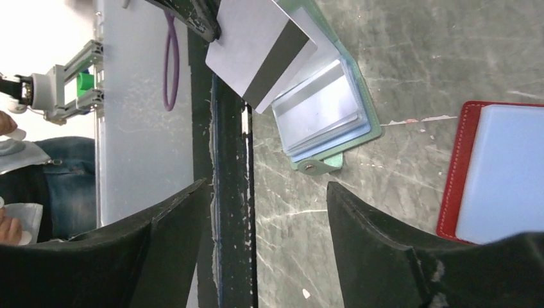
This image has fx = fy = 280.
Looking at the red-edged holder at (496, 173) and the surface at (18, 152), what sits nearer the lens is the red-edged holder at (496, 173).
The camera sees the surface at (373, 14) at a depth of 9.9 inches.
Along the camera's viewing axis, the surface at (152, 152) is 20.3 inches out.
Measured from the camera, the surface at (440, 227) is 8.3 inches away.
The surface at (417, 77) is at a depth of 8.9 inches.
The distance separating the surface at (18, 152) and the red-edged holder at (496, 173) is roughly 46.3 inches.
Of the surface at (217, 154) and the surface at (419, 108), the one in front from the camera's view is the surface at (419, 108).
